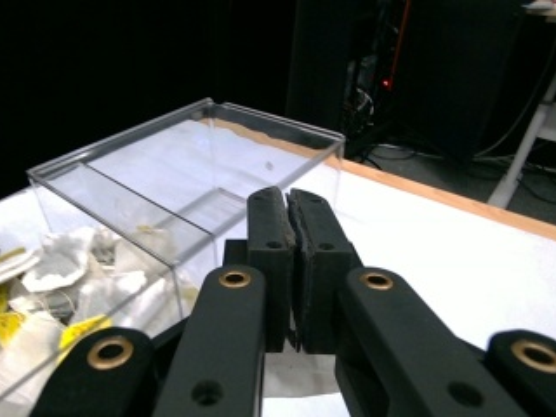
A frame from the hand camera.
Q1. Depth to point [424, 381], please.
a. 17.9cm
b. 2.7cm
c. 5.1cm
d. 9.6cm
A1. c. 5.1cm

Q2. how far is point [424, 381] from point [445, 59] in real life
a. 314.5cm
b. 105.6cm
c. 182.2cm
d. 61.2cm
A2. c. 182.2cm

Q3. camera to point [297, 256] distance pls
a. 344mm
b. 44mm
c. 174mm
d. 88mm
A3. d. 88mm

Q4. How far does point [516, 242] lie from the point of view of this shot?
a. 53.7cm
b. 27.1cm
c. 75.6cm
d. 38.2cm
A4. d. 38.2cm

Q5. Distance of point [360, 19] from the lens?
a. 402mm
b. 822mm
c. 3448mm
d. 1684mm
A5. d. 1684mm

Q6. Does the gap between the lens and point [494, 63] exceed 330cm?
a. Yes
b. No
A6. b. No

